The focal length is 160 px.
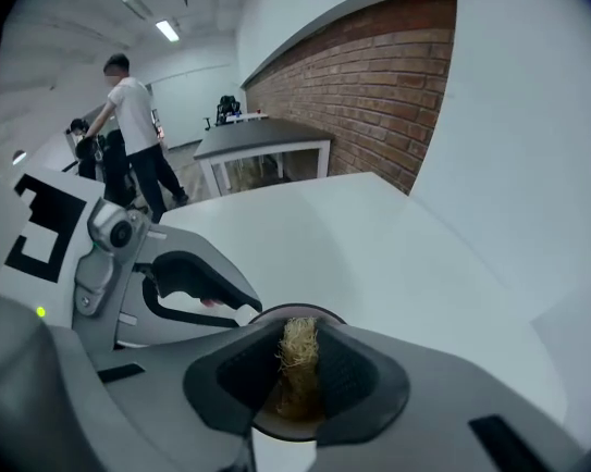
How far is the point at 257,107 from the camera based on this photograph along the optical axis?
255.7cm

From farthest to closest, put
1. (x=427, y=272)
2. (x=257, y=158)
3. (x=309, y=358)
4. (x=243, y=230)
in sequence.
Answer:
(x=257, y=158) > (x=243, y=230) > (x=427, y=272) > (x=309, y=358)

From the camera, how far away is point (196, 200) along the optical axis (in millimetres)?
1767

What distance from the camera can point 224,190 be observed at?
6.120 ft

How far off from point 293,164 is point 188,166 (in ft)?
7.34

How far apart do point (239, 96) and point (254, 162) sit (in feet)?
9.16

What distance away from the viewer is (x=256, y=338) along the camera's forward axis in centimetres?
7.6

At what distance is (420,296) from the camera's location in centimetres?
19.7

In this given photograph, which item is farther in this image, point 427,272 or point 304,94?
point 304,94

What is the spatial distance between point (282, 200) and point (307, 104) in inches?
44.33

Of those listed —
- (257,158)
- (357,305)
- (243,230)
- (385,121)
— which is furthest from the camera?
(257,158)

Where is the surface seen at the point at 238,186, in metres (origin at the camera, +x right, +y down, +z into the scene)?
(-0.697, -0.610, 1.935)

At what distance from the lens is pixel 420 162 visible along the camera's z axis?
459mm

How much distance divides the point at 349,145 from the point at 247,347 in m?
0.94

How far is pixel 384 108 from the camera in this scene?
1.665 ft

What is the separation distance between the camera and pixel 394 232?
28.8cm

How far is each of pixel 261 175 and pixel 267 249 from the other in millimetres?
2045

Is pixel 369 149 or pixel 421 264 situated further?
pixel 369 149

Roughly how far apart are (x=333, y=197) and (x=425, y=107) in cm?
46.4

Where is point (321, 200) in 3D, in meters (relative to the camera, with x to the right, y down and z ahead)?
(0.058, -0.080, 0.363)

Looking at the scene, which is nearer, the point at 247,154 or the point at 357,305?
the point at 357,305

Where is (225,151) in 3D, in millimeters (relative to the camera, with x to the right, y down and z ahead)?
(-345, -417, 734)

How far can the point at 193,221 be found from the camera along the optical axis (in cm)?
34.0
